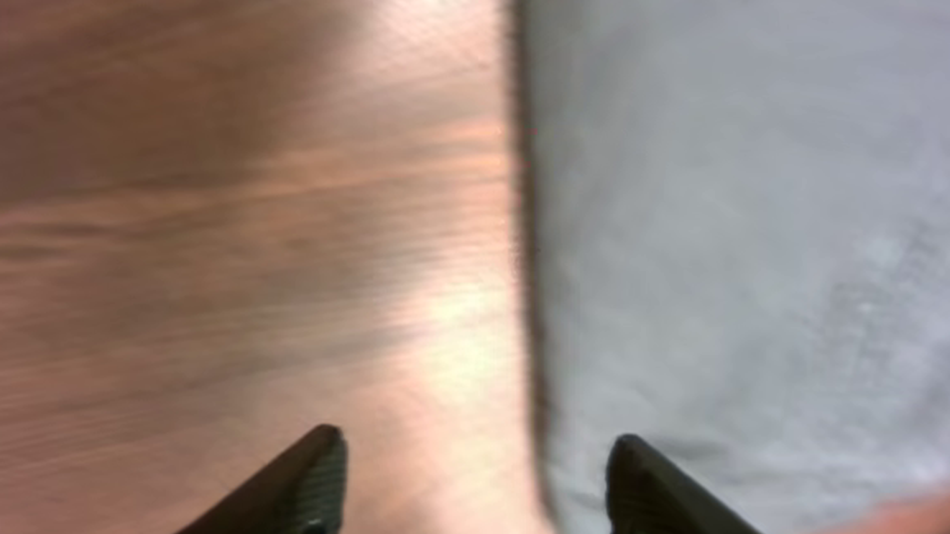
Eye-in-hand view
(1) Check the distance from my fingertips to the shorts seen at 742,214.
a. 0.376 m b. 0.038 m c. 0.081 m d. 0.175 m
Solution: d
